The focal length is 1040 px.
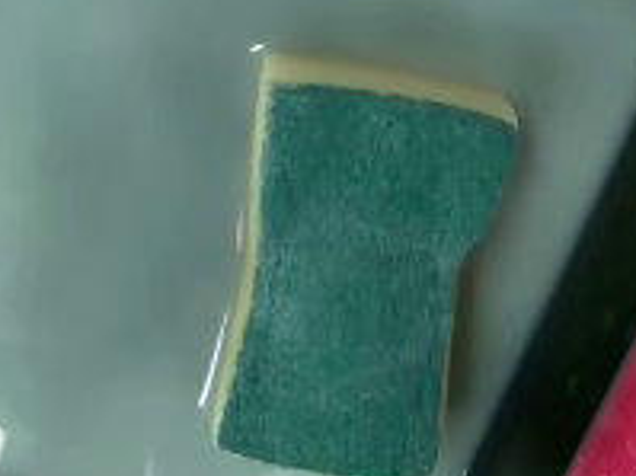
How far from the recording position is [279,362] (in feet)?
0.766

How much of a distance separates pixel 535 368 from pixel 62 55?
0.135m

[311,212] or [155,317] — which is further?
[155,317]

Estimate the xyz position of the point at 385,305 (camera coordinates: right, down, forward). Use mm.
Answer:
(15, 15, 228)

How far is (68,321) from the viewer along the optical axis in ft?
0.852

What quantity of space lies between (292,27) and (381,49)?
0.021 m

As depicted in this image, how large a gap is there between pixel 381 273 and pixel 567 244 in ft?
0.181

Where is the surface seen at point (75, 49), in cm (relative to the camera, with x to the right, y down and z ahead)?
(-5.5, -4.2, 24.0)

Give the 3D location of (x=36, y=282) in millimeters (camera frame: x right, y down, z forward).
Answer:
(-69, 11, 257)

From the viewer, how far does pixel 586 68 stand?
241 mm

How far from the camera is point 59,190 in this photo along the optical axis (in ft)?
0.819

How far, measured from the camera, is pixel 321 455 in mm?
239

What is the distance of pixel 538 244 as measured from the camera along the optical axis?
254 mm

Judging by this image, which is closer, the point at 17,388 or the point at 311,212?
the point at 311,212

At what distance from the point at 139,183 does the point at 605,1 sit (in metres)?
0.116

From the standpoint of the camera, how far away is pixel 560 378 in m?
0.242

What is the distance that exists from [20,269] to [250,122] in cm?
6.7

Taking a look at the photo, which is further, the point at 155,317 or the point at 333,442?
the point at 155,317

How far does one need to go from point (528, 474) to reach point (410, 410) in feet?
0.113

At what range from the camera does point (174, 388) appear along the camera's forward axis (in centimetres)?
26.5

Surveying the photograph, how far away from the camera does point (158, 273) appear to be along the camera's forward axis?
0.256 m
